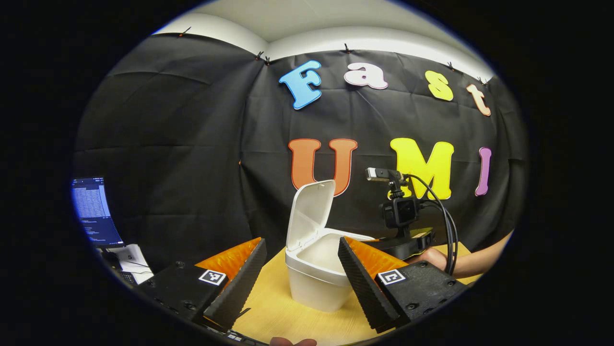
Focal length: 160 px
Determine the distance from the surface at (348,149) to the surface at (372,90). -> Taking depth into account, the surface at (348,149) and the surface at (372,90) are 36.0 cm apart.
Let me know the depth of the surface at (228,131). -> The surface at (228,131) is at a depth of 63.1 cm.
what depth is the surface at (296,162) at -> From the lens, the surface at (296,162) is about 68.8 cm away.
